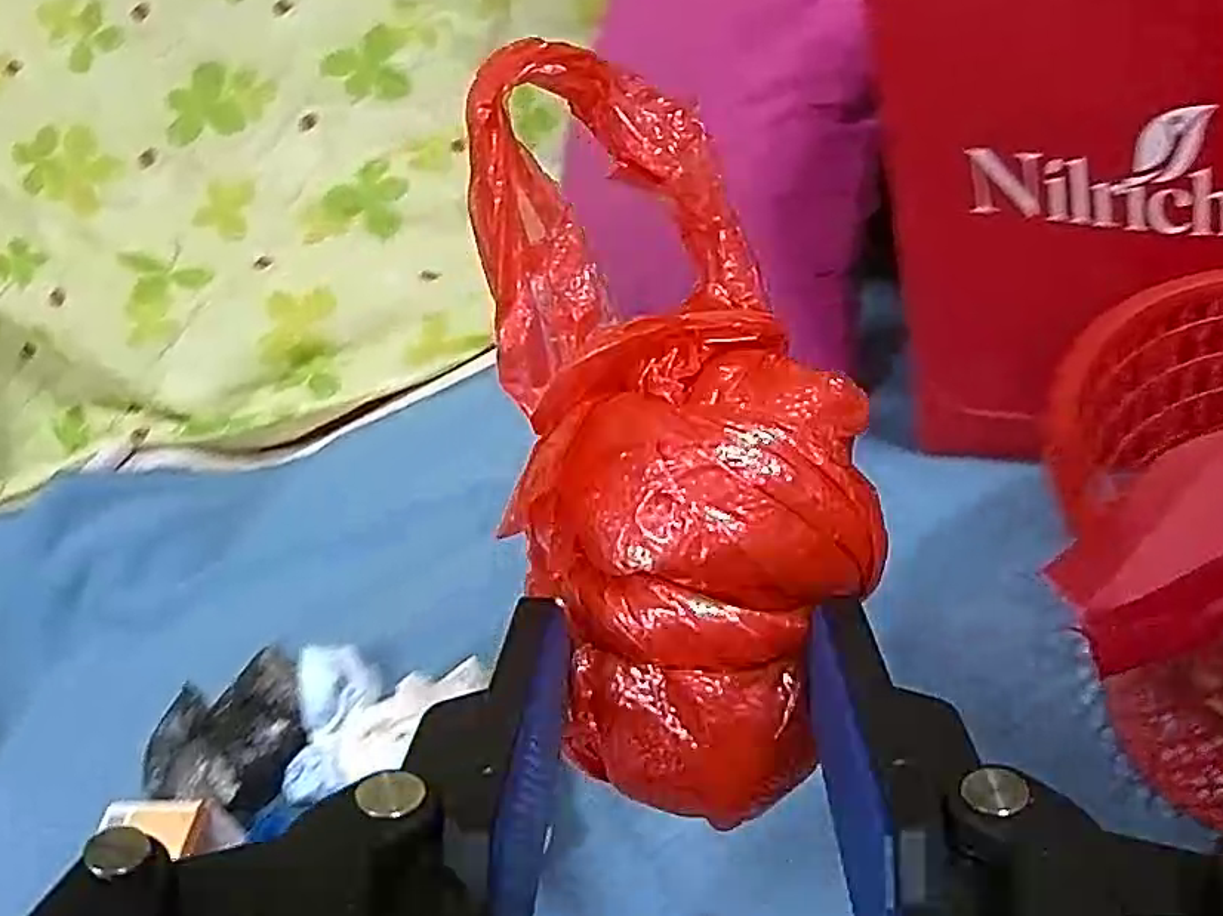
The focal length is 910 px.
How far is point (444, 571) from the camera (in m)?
0.55
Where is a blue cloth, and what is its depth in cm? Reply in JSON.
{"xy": [205, 588], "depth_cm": 61.7}
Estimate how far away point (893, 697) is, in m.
0.10
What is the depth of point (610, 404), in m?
0.14
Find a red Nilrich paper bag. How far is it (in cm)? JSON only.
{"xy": [1198, 85], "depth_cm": 31.5}
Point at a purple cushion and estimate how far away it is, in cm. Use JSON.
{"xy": [739, 70], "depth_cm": 55.8}
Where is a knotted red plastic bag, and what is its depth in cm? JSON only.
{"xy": [696, 543], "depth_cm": 11.9}
